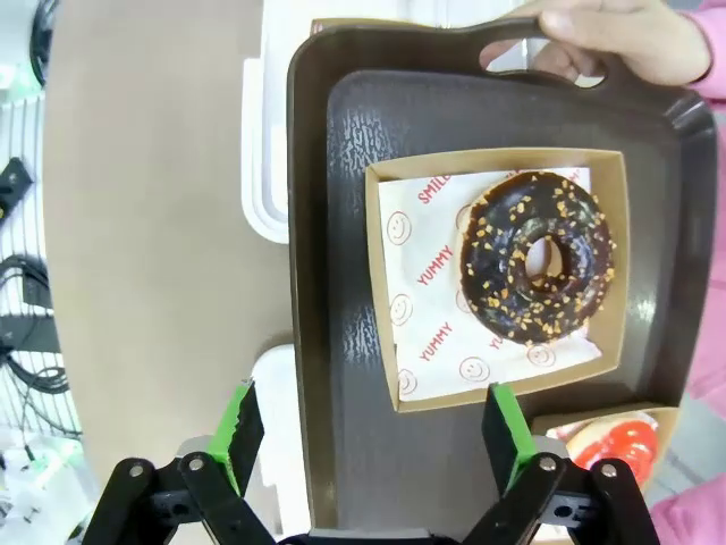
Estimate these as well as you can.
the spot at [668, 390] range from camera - 253mm
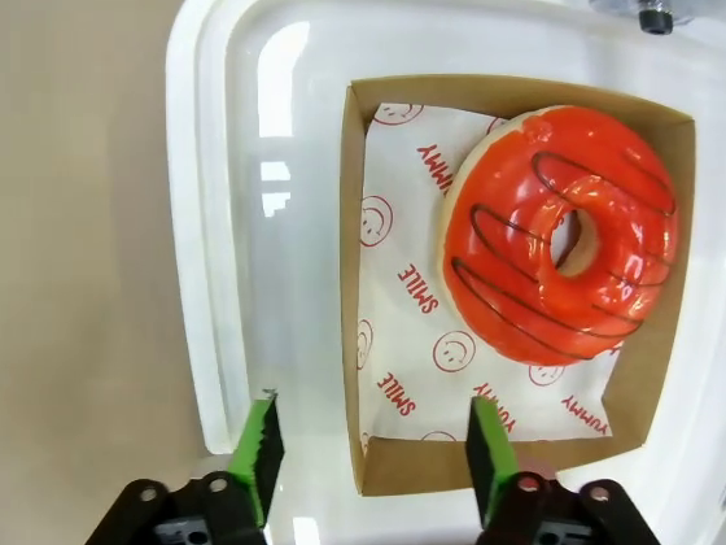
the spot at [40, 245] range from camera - 161mm
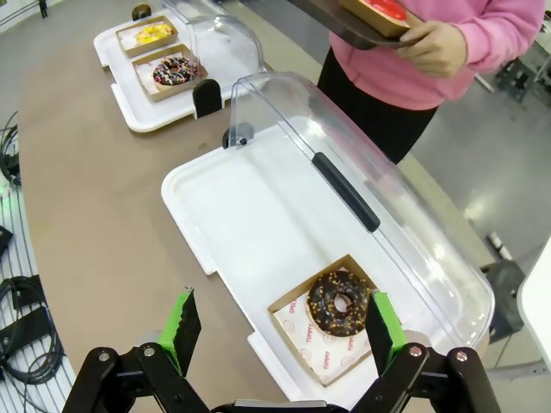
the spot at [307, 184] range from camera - 521mm
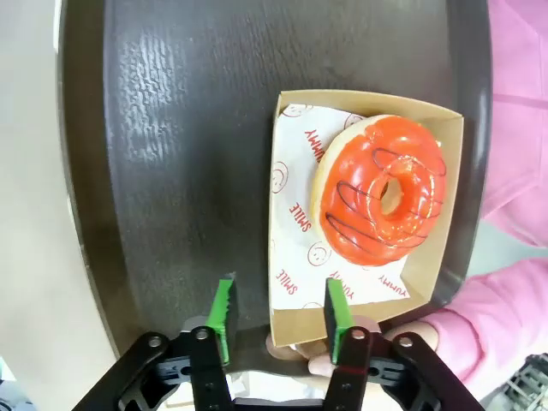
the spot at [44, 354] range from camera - 363mm
